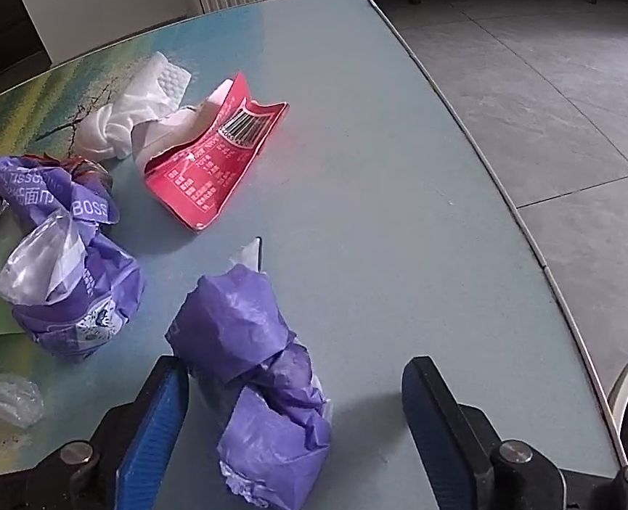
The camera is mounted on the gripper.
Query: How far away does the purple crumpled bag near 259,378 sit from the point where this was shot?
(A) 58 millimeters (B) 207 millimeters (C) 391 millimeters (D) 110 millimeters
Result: (D) 110 millimeters
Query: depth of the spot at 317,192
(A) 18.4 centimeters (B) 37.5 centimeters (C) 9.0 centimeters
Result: (A) 18.4 centimeters
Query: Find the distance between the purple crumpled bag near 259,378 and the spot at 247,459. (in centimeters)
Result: 2.1 centimeters
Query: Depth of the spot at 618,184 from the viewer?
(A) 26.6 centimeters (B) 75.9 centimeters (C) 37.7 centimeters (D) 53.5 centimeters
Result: (B) 75.9 centimeters
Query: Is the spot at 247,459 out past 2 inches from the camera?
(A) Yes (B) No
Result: (A) Yes
